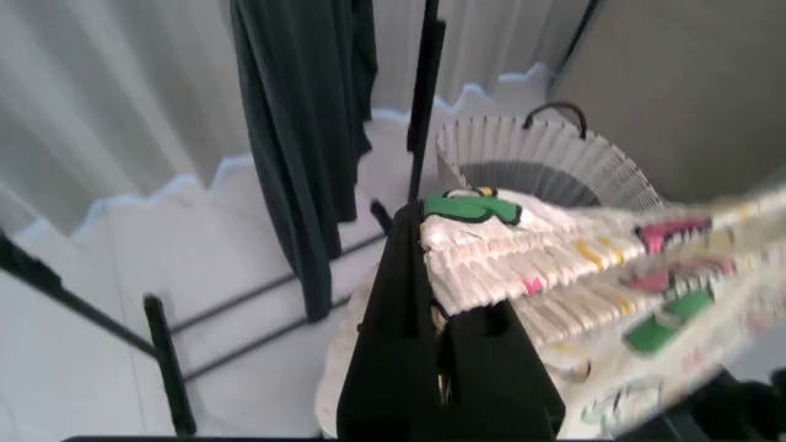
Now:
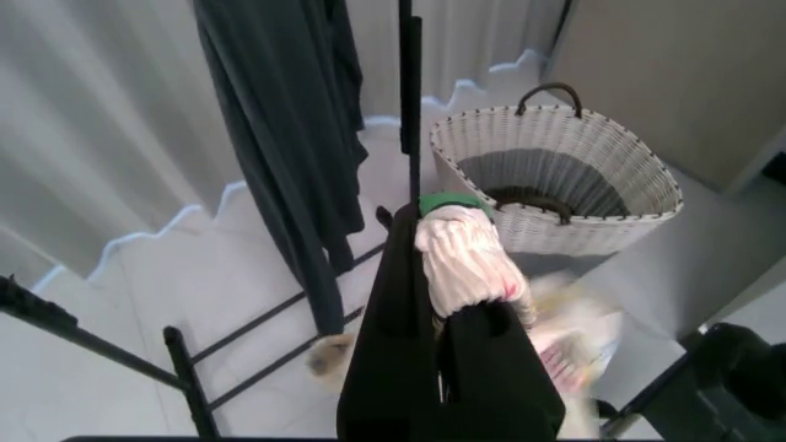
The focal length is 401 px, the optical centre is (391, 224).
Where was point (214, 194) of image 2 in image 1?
[209, 166]
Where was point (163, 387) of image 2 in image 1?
[138, 356]
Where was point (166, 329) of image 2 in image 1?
[146, 296]
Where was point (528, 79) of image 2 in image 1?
[535, 91]
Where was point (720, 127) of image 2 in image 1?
[713, 164]
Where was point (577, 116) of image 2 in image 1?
[582, 137]
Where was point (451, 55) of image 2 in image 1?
[463, 58]
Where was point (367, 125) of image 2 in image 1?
[374, 118]
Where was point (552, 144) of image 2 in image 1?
[553, 160]
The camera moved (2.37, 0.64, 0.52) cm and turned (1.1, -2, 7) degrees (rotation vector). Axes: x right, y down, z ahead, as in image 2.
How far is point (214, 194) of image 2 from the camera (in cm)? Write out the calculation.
In image 1: (209, 166)
Lens distortion: small
Corrected for the turn = (209, 166) rotated by (-1.1, 2, -7) degrees = (221, 196)
Parallax in x = 221 - 214 = 7 px, too small to triangulate
Estimated depth ≈ 135.3 cm
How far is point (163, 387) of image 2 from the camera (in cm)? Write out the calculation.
In image 1: (138, 356)
Lens distortion: small
Corrected for the turn = (138, 356) rotated by (-1.1, 2, -7) degrees = (173, 390)
Parallax in x = 173 - 163 = 10 px
Pixels from centre = 173 - 391 = -218 px
Depth = (focal length × move right - pixels from centre × move ahead) / parallax = (401 × 2.37 - (-218) × 0.52) / 10 = (950.37 - (-113.36)) / 10 = 1063.73 / 10 = 106.4 cm
